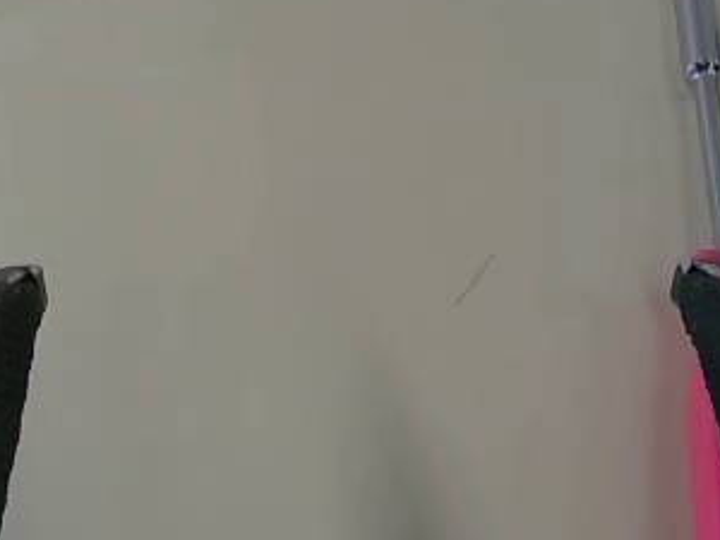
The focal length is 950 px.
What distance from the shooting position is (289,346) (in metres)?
0.206

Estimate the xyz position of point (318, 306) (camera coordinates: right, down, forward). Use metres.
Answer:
(-0.010, 0.008, 0.210)

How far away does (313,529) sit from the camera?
0.186 m

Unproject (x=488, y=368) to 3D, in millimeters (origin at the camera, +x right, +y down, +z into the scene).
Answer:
(26, 20, 199)

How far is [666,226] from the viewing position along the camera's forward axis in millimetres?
210

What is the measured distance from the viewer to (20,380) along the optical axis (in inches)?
3.70

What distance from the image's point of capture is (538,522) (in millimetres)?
181

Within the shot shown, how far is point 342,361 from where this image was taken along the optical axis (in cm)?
20.3

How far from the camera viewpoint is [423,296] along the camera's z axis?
209 millimetres

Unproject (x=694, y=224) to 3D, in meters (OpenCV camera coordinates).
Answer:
(0.072, -0.010, 0.209)

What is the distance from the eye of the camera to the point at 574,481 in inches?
7.24

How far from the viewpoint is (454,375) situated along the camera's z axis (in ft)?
0.653
